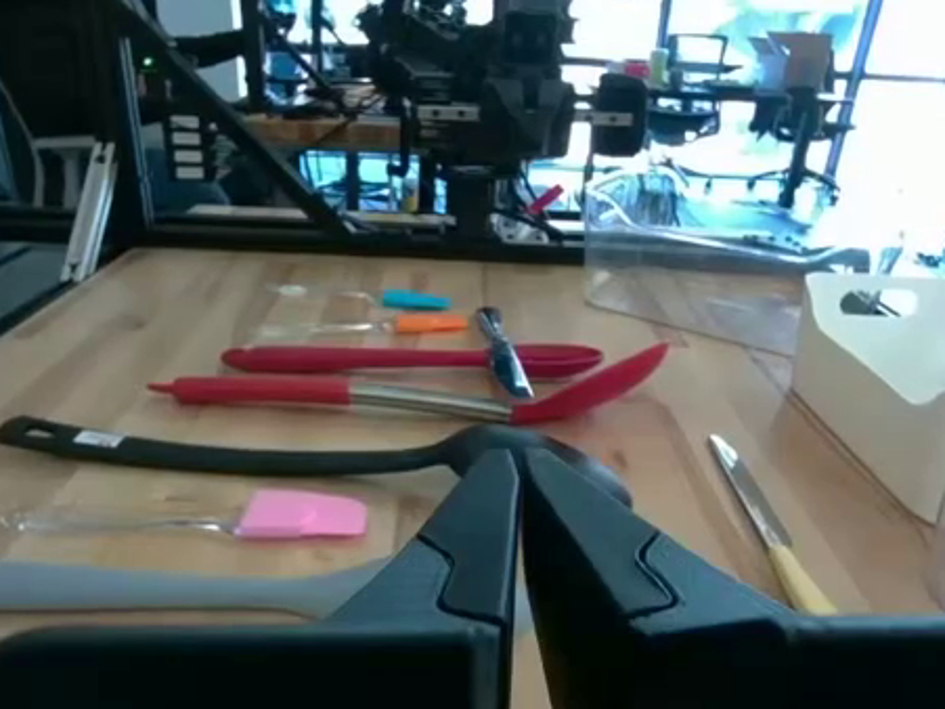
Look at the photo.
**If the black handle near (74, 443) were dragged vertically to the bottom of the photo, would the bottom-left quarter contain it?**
yes

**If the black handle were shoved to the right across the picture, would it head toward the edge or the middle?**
the middle

